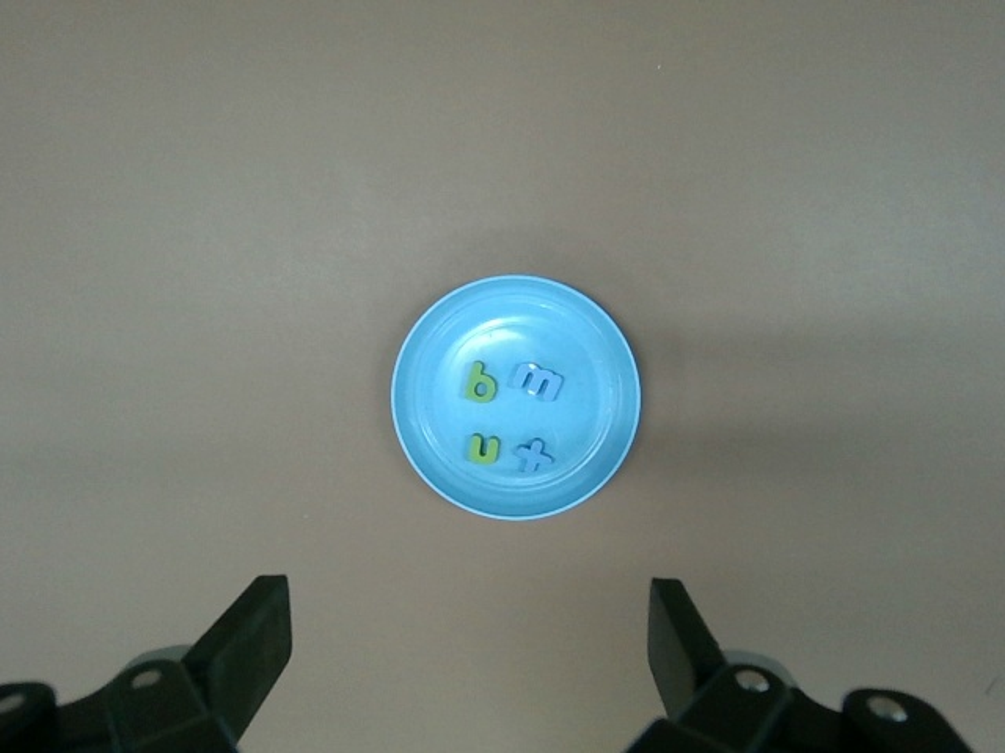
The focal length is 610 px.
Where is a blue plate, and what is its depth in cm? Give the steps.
Position in the image: (518, 396)
Edges: (391, 397), (639, 397)
Apparent span = 639 - 391 = 248 px
True span ~ 20.0 cm
Depth = focal length * true span / apparent span = 610 * 20.0 / 248 = 49.2 cm
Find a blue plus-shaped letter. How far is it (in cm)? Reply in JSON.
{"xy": [531, 454], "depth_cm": 51.1}
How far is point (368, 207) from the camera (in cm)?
49.9
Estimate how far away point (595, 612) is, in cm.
54.0
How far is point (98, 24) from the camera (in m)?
0.489
